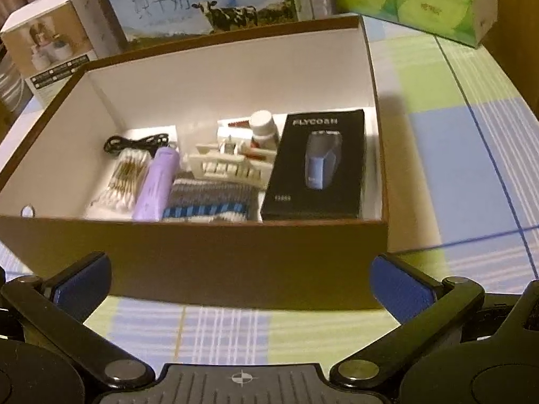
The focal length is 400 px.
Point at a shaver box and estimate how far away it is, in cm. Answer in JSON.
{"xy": [317, 174], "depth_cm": 32.8}
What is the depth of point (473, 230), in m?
0.294
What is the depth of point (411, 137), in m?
0.388
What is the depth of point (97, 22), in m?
0.588
